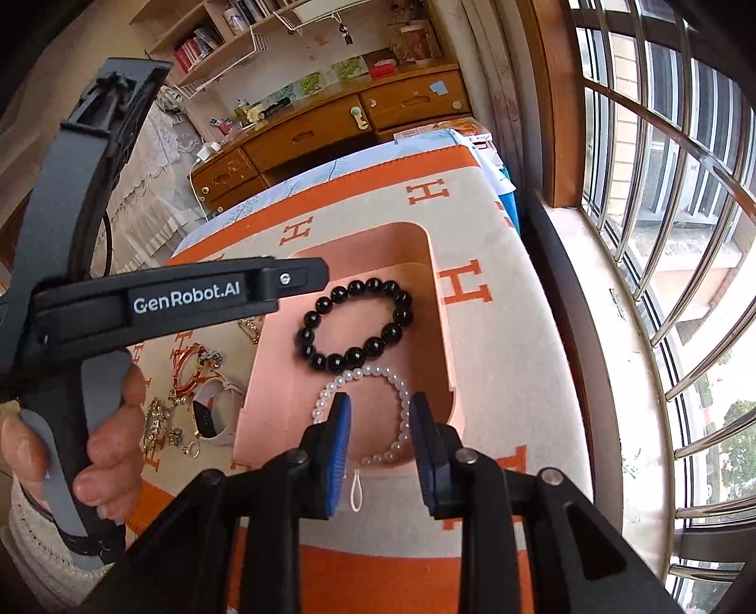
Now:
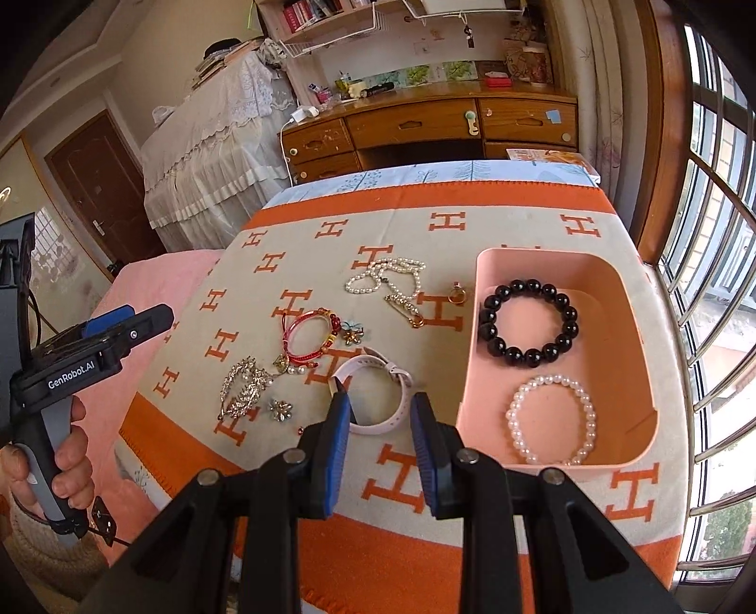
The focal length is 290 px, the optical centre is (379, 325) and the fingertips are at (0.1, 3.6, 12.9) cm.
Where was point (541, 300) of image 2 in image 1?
[373, 296]
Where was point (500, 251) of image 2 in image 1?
[305, 251]
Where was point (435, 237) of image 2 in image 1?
[283, 250]
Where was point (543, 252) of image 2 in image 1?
[350, 237]
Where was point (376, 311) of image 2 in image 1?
[230, 336]
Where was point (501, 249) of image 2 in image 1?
[305, 250]
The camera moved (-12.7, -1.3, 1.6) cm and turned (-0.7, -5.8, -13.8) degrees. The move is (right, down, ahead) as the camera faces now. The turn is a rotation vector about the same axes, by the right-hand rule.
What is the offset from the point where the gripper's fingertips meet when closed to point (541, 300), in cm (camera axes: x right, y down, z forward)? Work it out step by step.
Match in image 1: (373, 296)
Lens distortion: too large to triangulate
Depth ≈ 23.2 cm
Right of the camera ≈ 14.7 cm
Down from the camera ≈ -2.3 cm
Offset = (right, down, depth) - fingertips = (14.7, -2.3, 23.2) - (0.1, 3.6, 12.9) = (14.6, -5.9, 10.3) cm
Would closing now pinch that exact spot? no
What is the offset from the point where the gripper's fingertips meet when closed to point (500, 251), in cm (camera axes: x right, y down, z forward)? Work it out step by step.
Match in image 1: (305, 251)
Lens distortion: too large to triangulate
Depth ≈ 22.6 cm
Right of the camera ≈ 10.4 cm
Down from the camera ≈ -6.3 cm
Offset = (right, down, depth) - fingertips = (10.4, -6.3, 22.6) - (0.1, 3.6, 12.9) = (10.3, -9.9, 9.7) cm
Would closing now pinch that exact spot? no
